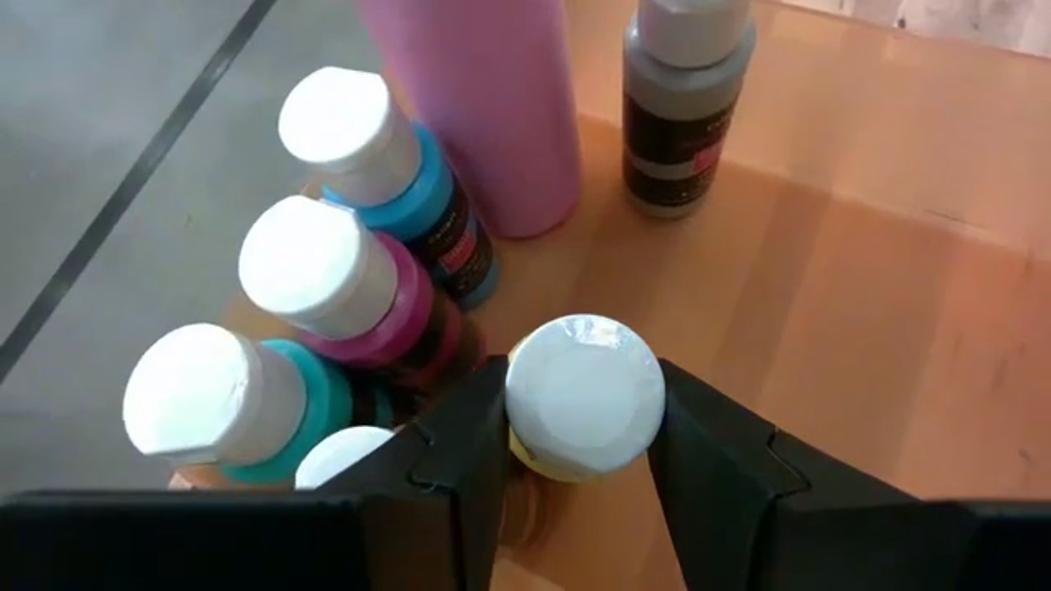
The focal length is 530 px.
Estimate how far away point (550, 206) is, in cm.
19.1
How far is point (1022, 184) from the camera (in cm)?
18.2
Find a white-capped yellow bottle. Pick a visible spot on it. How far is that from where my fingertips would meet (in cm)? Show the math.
Where the fingertips would meet: at (578, 393), depth ≈ 11.0 cm
White-capped yellow bottle: at (583, 403), depth ≈ 8.8 cm
Forward = object depth - fingertip depth = 8.8 - 11.0 = -2.2 cm
Right of the fingertips ≈ -0.1 cm
Down from the fingertips ≈ -0.2 cm
Total distance = √(forward² + right² + down²) = √((-2.2)² + (-0.1)² + (-0.2)²) = 2.2 cm
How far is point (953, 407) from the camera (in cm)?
16.5
